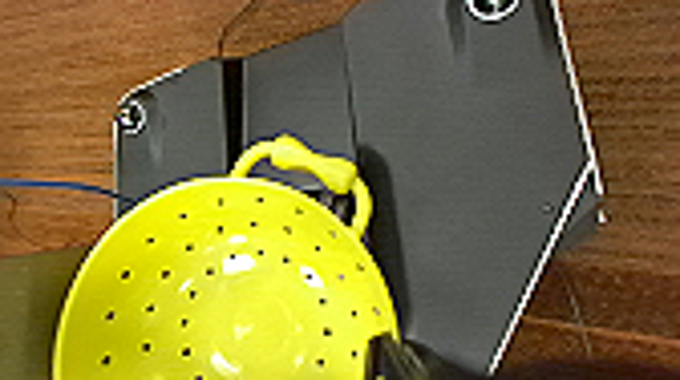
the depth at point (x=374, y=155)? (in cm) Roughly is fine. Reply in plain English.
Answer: Measured from the camera, point (x=374, y=155) is 42cm away.
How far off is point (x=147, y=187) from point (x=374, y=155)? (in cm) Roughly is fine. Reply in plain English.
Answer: The actual distance between point (x=374, y=155) and point (x=147, y=187) is close to 36cm.
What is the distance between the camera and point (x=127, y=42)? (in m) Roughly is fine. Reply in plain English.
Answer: From the lens, point (x=127, y=42) is about 0.88m away.
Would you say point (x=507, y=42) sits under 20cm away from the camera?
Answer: Nope
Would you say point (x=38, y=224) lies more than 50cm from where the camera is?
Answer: Yep
